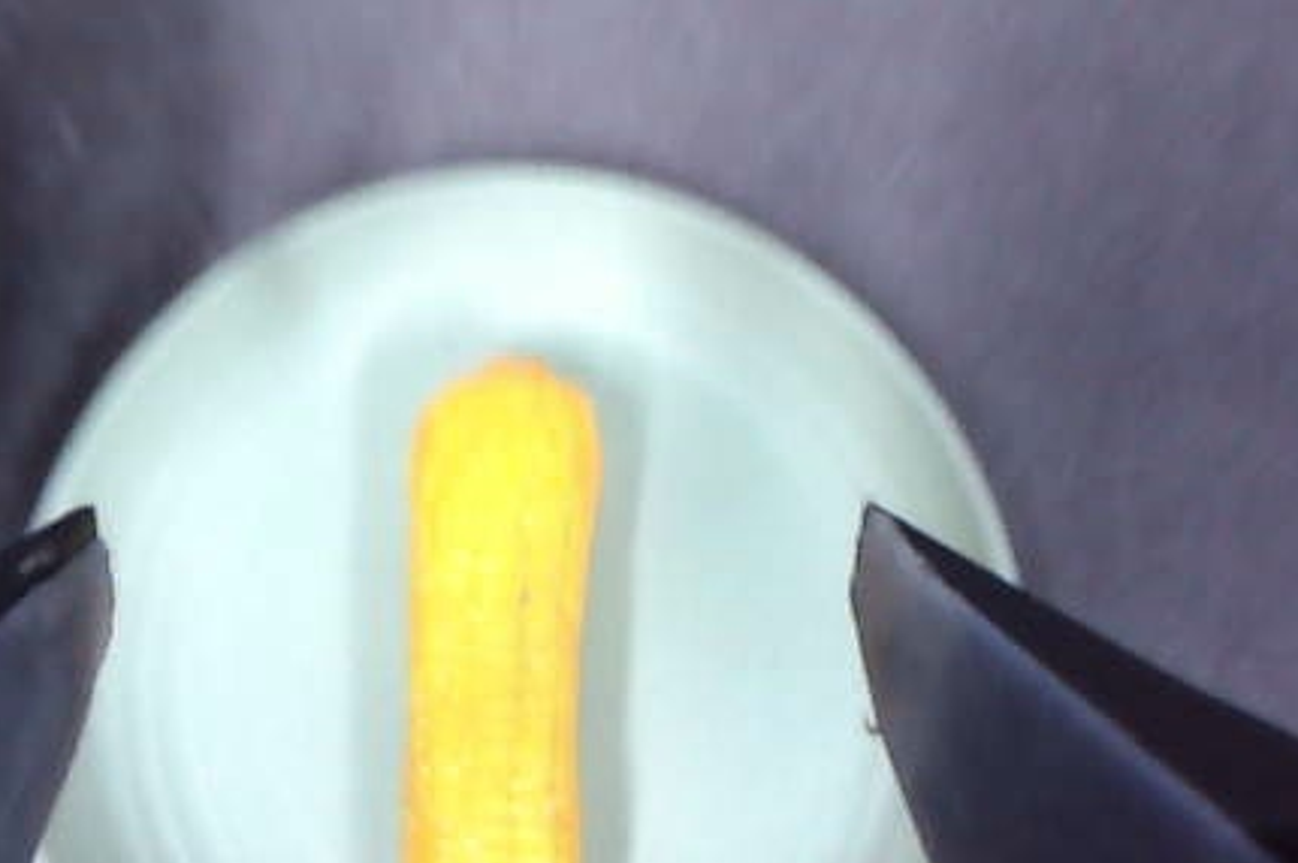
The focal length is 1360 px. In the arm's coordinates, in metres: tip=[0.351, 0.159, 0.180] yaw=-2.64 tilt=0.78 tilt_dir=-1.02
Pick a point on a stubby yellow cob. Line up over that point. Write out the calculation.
Stubby yellow cob: at (508, 436)
Going straight down, the gripper lands at: (503, 693)
Gap right in the picture ≈ 0.001 m
Gap up in the picture ≈ 0.049 m
Picture right, in the arm's axes = (cos(yaw), sin(yaw)) = (cos(-2.64), sin(-2.64)) = (-0.877, -0.481)
Picture up, in the arm's axes = (-sin(yaw), cos(yaw)) = (0.481, -0.877)
Move = gap right * picture right + gap up * picture up = 0.001 * (-0.877, -0.481) + 0.049 * (0.481, -0.877) = (0.023, -0.043) m
Target = tip + move = (0.351, 0.159) + (0.023, -0.043) = (0.374, 0.116) m
Distance to move = sqrt(0.023^2 + (-0.043)^2) = 0.049 m
Lined up before the move (within 0.02 m)? 0.049 >= 0.02, so no
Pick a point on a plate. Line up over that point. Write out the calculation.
Plate: at (221, 849)
Going straight down, the gripper lands at: (503, 693)
Gap right in the picture ≈ -0.058 m
Gap up in the picture ≈ -0.026 m
Picture right, in the arm's axes = (cos(yaw), sin(yaw)) = (cos(-2.64), sin(-2.64)) = (-0.877, -0.481)
Picture up, in the arm's axes = (-sin(yaw), cos(yaw)) = (0.481, -0.877)
Move = gap right * picture right + gap up * picture up = -0.058 * (-0.877, -0.481) + (-0.026) * (0.481, -0.877) = (0.038, 0.051) m
Target = tip + move = (0.351, 0.159) + (0.038, 0.051) = (0.389, 0.210) m
Distance to move = sqrt(0.038^2 + 0.051^2) = 0.064 m
Lined up before the move (within 0.02 m)? 0.064 >= 0.02, so no
